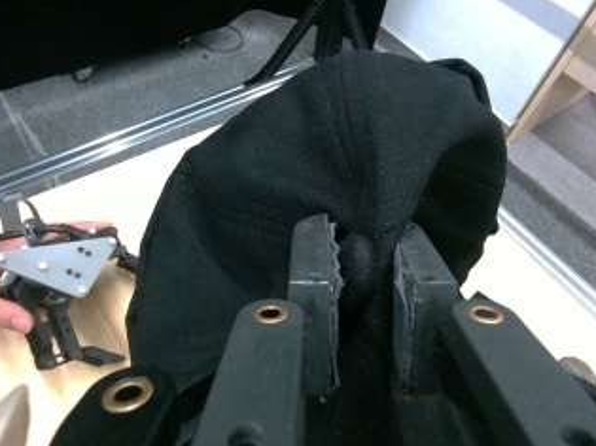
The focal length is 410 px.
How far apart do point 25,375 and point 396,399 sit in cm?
45.0

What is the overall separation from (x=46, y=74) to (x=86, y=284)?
1.339 meters

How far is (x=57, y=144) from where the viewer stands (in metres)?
1.375

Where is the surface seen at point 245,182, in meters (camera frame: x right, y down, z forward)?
(-0.014, -0.011, 0.111)

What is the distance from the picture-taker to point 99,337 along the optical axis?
440mm

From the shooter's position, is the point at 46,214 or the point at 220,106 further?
the point at 220,106

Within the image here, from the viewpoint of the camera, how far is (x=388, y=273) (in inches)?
3.49

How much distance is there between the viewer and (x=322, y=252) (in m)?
0.085

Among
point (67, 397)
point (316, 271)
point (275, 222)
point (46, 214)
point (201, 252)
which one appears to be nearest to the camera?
point (316, 271)

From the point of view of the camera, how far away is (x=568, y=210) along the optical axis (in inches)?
53.33

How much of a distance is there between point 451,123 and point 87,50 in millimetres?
1595

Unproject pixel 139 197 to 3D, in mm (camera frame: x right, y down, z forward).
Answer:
(-205, -33, 542)

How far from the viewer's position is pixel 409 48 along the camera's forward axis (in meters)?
1.671

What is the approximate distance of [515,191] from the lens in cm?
138.6

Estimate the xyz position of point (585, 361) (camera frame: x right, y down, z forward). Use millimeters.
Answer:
(334, 162, 458)

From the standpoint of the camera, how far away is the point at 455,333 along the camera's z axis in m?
0.066

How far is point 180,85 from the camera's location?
1582 millimetres

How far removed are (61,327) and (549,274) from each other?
1.838 ft

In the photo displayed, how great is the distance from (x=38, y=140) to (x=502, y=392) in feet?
5.293

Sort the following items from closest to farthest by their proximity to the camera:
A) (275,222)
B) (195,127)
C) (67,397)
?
(275,222), (67,397), (195,127)

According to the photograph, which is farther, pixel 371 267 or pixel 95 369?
pixel 95 369

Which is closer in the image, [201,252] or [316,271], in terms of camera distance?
[316,271]

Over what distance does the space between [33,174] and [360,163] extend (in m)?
1.458
